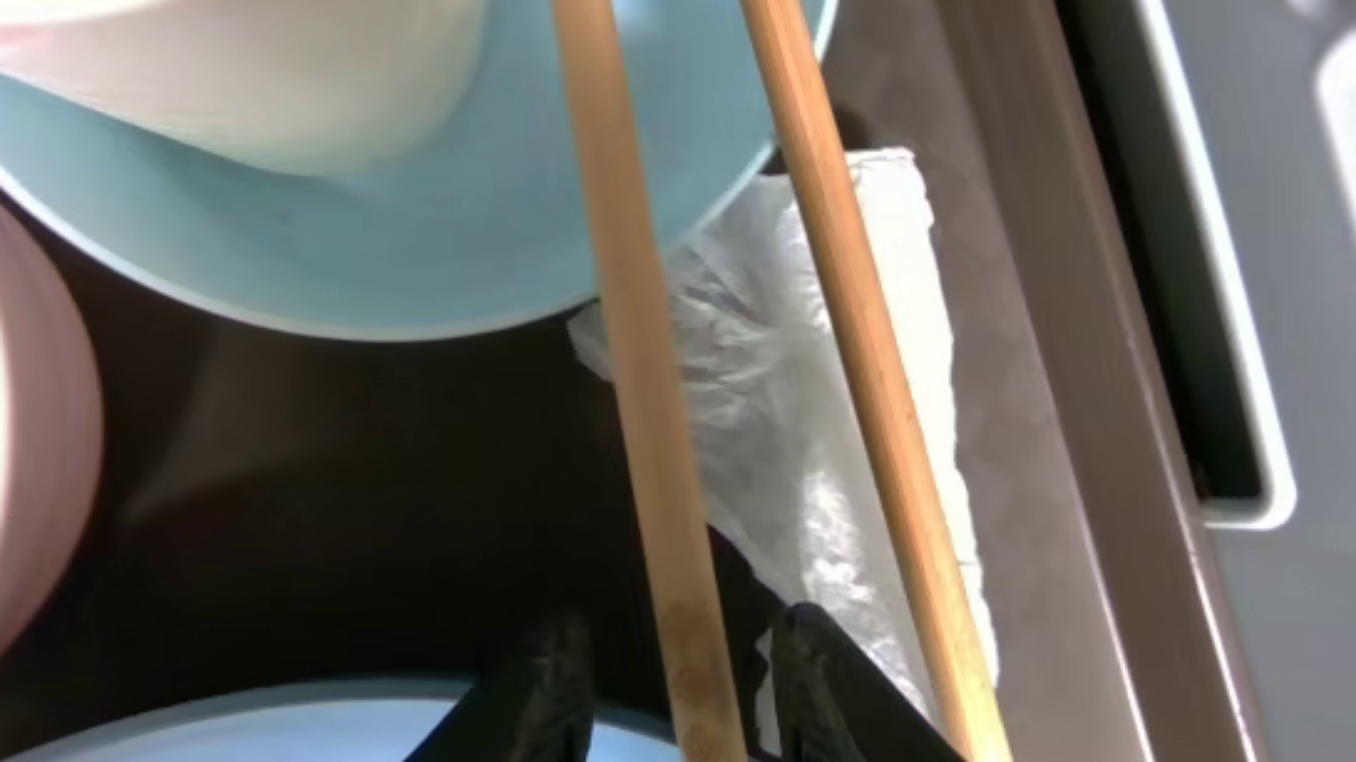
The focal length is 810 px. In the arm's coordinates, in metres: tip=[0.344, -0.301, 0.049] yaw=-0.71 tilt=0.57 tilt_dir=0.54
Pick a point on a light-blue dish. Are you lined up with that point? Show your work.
Light-blue dish: at (373, 239)
Going straight down, the gripper lands at: (667, 646)
Error right in the picture ≈ -0.042 m
Error up in the picture ≈ 0.057 m
Picture right, in the arm's axes = (cos(yaw), sin(yaw)) = (cos(-0.71), sin(-0.71)) = (0.758, -0.652)
Picture up, in the arm's axes = (-sin(yaw), cos(yaw)) = (0.652, 0.758)
Move = error right * picture right + error up * picture up = -0.042 * (0.758, -0.652) + 0.057 * (0.652, 0.758) = (0.005, 0.071) m
Target = tip + move = (0.344, -0.301) + (0.005, 0.071) = (0.349, -0.230) m
Length of the move = sqrt(0.005^2 + 0.071^2) = 0.071 m
Lined up (within 0.02 m)? 0.071 >= 0.02, so no
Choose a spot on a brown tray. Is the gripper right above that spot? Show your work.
Brown tray: at (1041, 361)
Going straight down, the gripper lands at: (667, 646)
Error right in the picture ≈ 0.085 m
Error up in the picture ≈ 0.039 m
Picture right, in the arm's axes = (cos(yaw), sin(yaw)) = (cos(-0.71), sin(-0.71)) = (0.758, -0.652)
Picture up, in the arm's axes = (-sin(yaw), cos(yaw)) = (0.652, 0.758)
Move = error right * picture right + error up * picture up = 0.085 * (0.758, -0.652) + 0.039 * (0.652, 0.758) = (0.090, -0.026) m
Target = tip + move = (0.344, -0.301) + (0.090, -0.026) = (0.434, -0.327) m
Length of the move = sqrt(0.090^2 + (-0.026)^2) = 0.094 m
Lined up (within 0.02 m)? 0.094 >= 0.02, so no
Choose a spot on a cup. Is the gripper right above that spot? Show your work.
Cup: at (199, 1)
Going straight down, the gripper lands at: (667, 646)
Error right in the picture ≈ -0.042 m
Error up in the picture ≈ 0.057 m
Picture right, in the arm's axes = (cos(yaw), sin(yaw)) = (cos(-0.71), sin(-0.71)) = (0.758, -0.652)
Picture up, in the arm's axes = (-sin(yaw), cos(yaw)) = (0.652, 0.758)
Move = error right * picture right + error up * picture up = -0.042 * (0.758, -0.652) + 0.057 * (0.652, 0.758) = (0.005, 0.071) m
Target = tip + move = (0.344, -0.301) + (0.005, 0.071) = (0.349, -0.230) m
Length of the move = sqrt(0.005^2 + 0.071^2) = 0.071 m
Lined up (within 0.02 m)? 0.071 >= 0.02, so no
